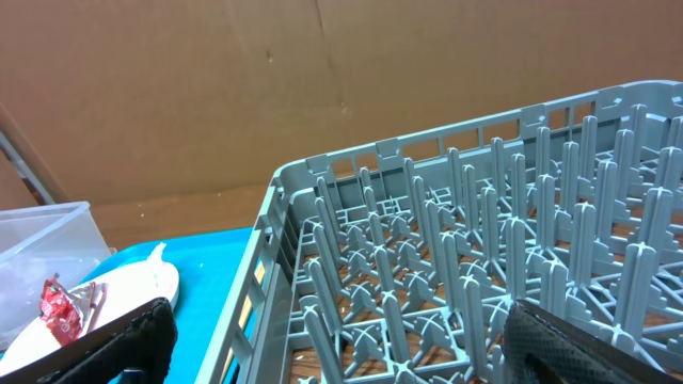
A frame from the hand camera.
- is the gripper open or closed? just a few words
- open, fingers wide apart
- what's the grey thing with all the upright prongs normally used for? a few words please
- holding dishes for washing or drying
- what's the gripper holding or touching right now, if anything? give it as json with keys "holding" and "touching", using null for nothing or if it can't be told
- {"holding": null, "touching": null}
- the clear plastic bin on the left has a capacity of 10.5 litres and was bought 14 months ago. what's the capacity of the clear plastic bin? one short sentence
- the clear plastic bin holds 10.5 litres.
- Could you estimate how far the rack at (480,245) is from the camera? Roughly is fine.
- roughly 354mm
